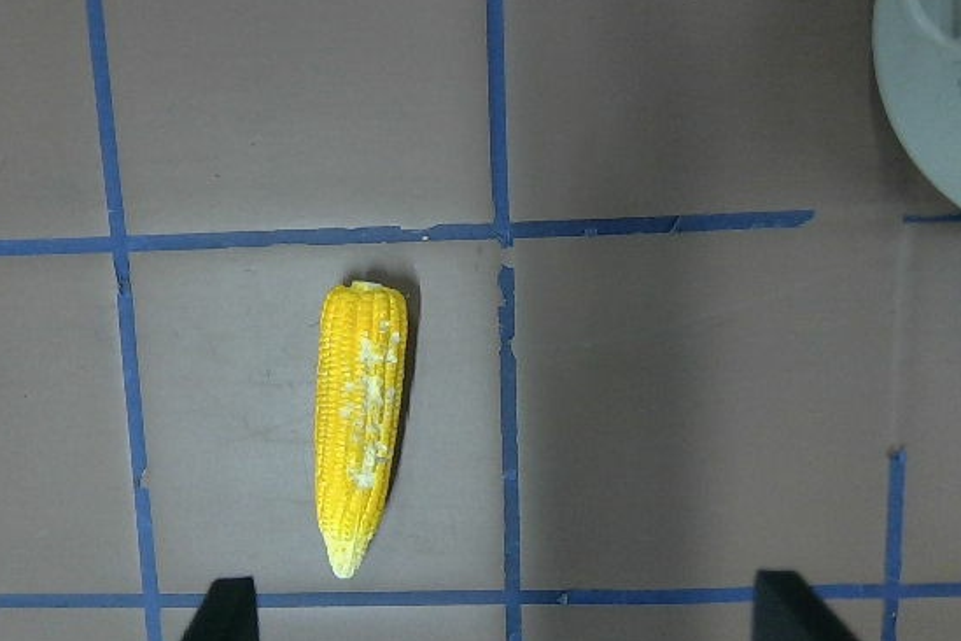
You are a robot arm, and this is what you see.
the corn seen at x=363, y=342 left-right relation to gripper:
Left
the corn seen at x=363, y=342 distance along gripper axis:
0.299m
